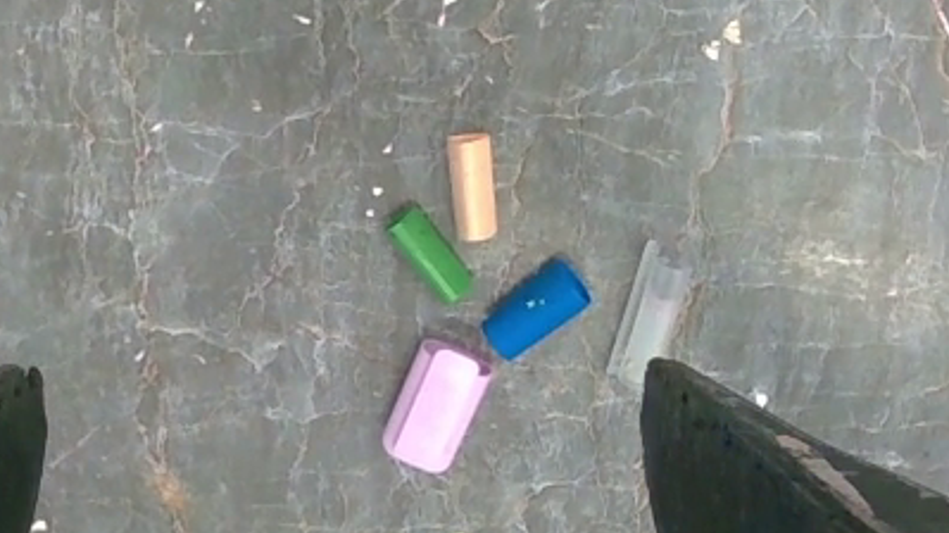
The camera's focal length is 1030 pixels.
- What's the pink plastic cap @ <443, 391>'s width?
Options: 0.024 meters | 0.044 meters | 0.081 meters | 0.013 meters
- 0.024 meters
